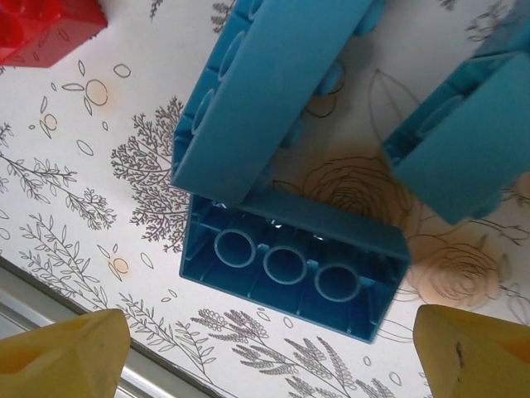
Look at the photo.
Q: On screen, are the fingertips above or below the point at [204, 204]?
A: Below.
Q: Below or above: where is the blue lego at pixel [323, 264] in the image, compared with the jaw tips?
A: Above.
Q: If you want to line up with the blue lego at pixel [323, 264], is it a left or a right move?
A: Right.
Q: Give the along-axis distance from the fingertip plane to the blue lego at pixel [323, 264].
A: 0.7 cm.
